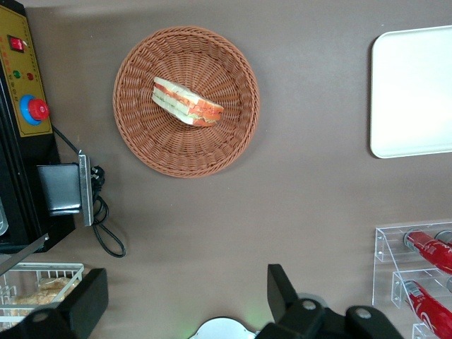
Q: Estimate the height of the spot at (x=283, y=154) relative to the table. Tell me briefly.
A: It's 0.0 centimeters up.
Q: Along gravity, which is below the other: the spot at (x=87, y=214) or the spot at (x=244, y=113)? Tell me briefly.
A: The spot at (x=244, y=113) is lower.
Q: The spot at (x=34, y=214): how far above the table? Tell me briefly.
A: Its height is 12.8 centimeters.
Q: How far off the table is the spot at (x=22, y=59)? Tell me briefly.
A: Its height is 6.3 centimeters.
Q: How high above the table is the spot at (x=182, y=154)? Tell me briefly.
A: It's 1.7 centimeters up.
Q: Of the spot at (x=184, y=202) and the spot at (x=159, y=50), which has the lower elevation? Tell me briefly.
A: It's the spot at (x=184, y=202).
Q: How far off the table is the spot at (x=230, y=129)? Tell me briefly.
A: It's 1.7 centimeters up.
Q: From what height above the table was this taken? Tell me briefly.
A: The camera is at 62.1 centimeters.
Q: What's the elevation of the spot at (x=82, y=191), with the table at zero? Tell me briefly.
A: It's 7.2 centimeters up.
